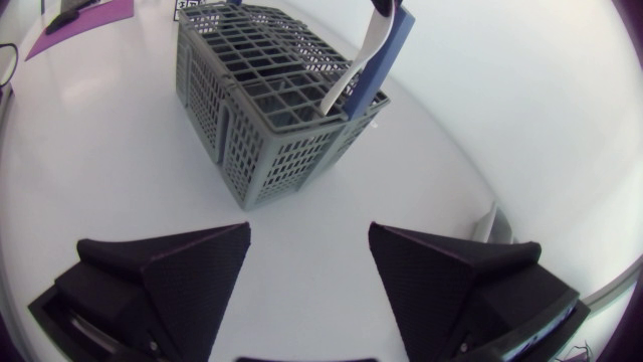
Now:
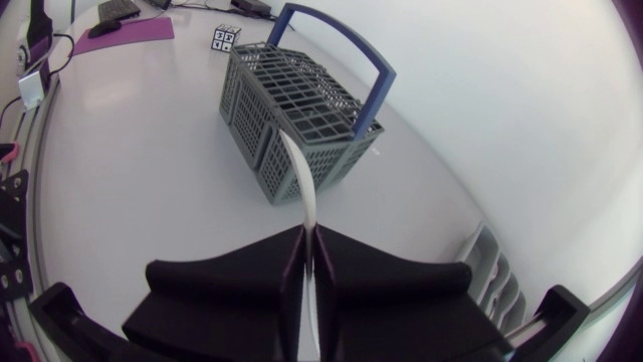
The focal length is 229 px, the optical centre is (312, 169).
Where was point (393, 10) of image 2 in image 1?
out of view
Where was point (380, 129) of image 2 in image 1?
[384, 99]
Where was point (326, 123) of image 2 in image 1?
[304, 100]
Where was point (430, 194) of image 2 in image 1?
[437, 172]
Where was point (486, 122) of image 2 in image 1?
[495, 89]
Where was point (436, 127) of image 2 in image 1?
[438, 93]
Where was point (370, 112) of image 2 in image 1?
[374, 76]
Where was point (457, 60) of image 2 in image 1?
[461, 20]
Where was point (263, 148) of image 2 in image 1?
[222, 138]
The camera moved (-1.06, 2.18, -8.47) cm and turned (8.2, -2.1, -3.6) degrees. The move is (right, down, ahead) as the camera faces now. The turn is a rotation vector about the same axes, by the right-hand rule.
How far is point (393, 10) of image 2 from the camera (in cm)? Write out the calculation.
Same point in image 1: out of view, so can't triangulate
Estimated depth ~ 58.8 cm
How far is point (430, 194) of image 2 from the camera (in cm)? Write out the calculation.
Same point in image 1: (437, 172)
Lens distortion: too large to triangulate
Estimated depth ~ 47.7 cm
